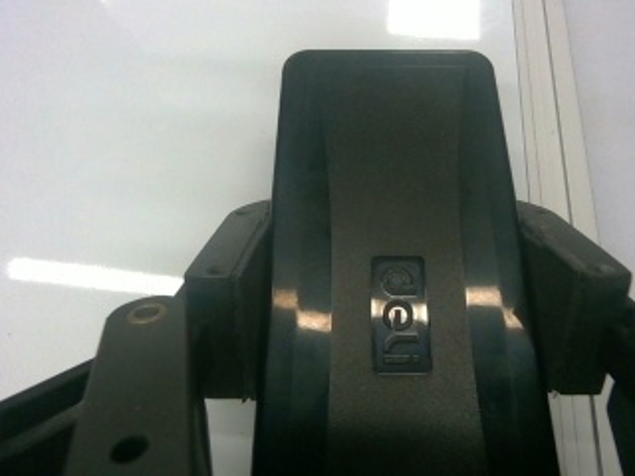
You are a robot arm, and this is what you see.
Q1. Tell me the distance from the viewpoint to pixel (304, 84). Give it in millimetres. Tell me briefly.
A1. Somewhere near 90 mm.

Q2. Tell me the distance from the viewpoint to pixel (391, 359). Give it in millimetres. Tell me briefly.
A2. Somewhere near 69 mm.

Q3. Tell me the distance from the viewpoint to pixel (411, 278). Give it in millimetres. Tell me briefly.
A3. Somewhere near 73 mm.

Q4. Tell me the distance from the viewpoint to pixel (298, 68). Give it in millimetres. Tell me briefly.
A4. Somewhere near 92 mm.

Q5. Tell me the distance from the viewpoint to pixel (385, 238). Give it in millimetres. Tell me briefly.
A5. Somewhere near 76 mm.

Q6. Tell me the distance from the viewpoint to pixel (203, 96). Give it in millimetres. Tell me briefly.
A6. Somewhere near 149 mm.

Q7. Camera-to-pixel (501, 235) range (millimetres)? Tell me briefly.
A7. 75 mm, roughly.

